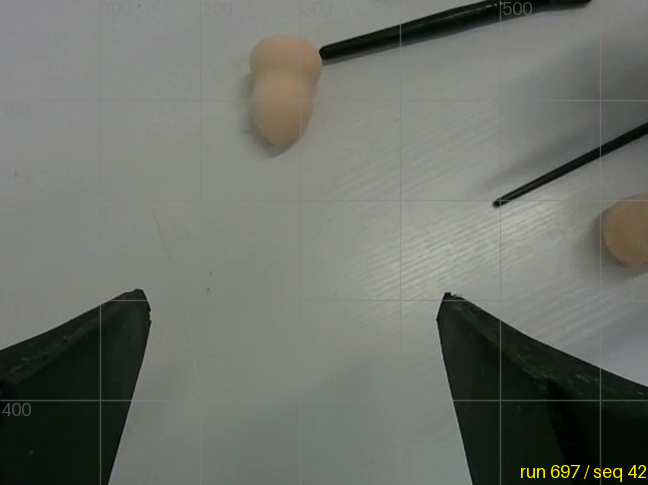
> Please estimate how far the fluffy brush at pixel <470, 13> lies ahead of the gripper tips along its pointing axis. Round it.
22 cm
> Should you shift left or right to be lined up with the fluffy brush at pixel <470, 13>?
Right
